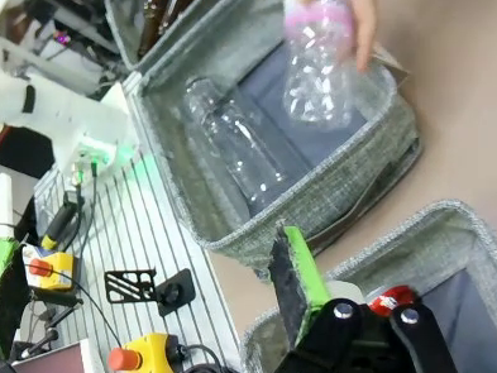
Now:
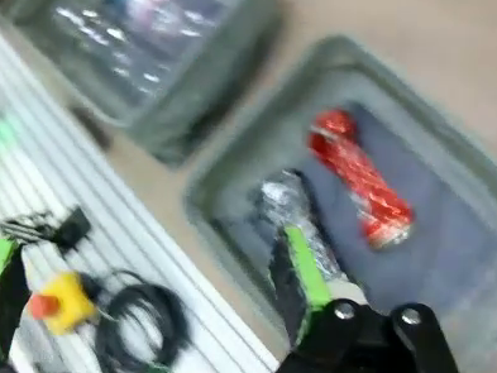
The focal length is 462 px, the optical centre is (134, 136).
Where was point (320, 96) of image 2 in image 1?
[427, 256]
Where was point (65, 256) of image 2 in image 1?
[165, 317]
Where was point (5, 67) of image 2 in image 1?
hidden
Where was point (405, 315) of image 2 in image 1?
on the gripper
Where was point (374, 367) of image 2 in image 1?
on the gripper
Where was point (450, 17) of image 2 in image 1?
out of view
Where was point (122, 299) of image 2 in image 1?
out of view
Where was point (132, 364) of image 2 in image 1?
out of view
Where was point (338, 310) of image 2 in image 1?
on the gripper
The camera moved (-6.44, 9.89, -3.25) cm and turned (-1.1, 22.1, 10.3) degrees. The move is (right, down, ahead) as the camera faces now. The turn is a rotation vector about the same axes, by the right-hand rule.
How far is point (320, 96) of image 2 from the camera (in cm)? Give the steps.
In image 1: (427, 256)
Lens distortion: too large to triangulate
Depth ≈ 42.8 cm
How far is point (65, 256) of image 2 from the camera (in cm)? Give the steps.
In image 1: (165, 317)
Lens distortion: too large to triangulate
Depth ≈ 75.1 cm
